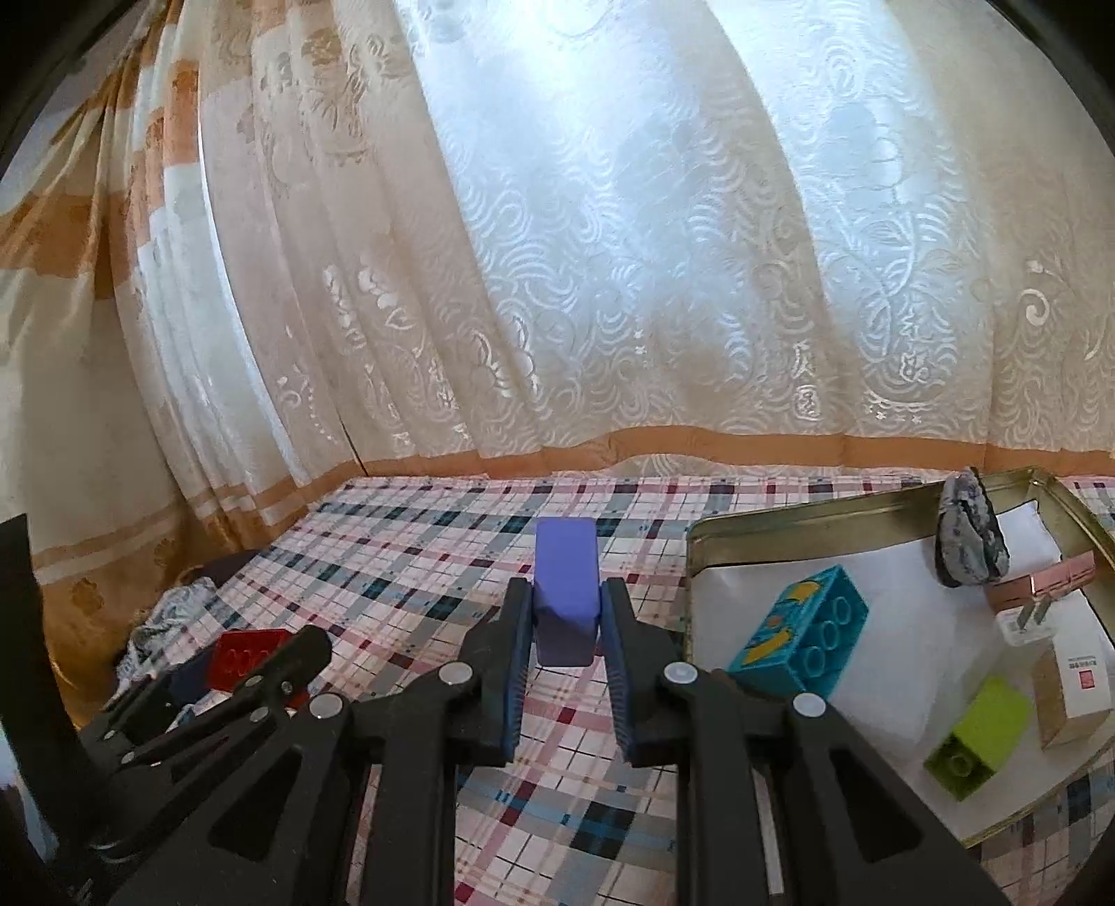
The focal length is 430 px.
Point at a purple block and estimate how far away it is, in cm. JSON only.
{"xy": [564, 593], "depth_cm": 11.9}
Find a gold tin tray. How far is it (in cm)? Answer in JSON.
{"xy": [801, 523], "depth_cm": 22.2}
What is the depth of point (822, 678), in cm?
13.6
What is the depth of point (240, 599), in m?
0.37
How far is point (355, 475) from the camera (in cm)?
59.5
